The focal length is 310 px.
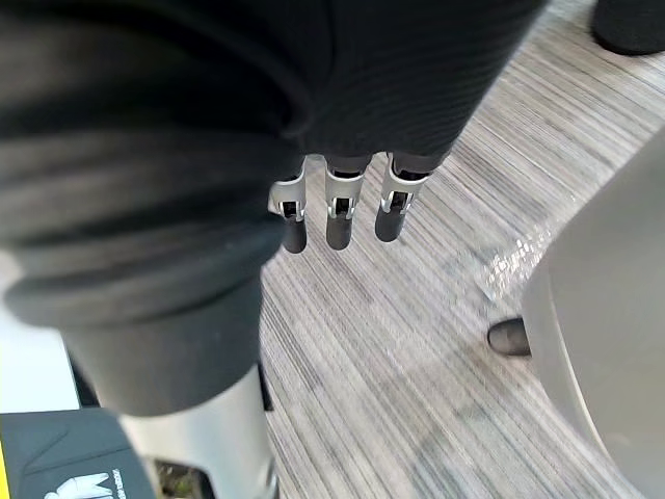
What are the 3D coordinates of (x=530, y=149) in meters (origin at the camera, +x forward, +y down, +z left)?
(0.570, -0.205, -0.378)

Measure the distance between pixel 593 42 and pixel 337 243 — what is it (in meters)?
0.743

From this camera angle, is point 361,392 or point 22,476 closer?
point 22,476

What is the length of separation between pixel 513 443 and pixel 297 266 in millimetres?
496

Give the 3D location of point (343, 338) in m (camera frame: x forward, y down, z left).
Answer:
(0.622, 0.152, -0.040)

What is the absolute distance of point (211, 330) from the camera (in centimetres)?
5.4

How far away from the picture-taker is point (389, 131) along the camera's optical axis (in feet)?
0.239

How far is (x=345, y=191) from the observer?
0.482 ft

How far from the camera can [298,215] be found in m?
0.160

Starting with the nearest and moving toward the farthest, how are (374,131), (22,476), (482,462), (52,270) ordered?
(52,270)
(374,131)
(22,476)
(482,462)

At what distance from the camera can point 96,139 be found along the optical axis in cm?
4.1

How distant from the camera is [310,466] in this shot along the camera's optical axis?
1.932 ft

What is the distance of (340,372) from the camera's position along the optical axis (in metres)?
0.608

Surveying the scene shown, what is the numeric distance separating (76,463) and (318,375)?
38.5cm

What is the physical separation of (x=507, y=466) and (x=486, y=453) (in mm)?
31

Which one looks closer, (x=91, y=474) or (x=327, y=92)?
(x=327, y=92)

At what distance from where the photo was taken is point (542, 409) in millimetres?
469

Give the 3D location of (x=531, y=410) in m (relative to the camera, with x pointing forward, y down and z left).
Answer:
(0.475, 0.226, -0.317)

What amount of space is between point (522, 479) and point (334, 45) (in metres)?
0.619

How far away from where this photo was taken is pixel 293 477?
59.6 cm

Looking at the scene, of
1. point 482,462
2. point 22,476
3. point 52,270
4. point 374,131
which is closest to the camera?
point 52,270

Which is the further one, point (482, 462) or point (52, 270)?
point (482, 462)

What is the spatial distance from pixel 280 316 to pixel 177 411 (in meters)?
0.653
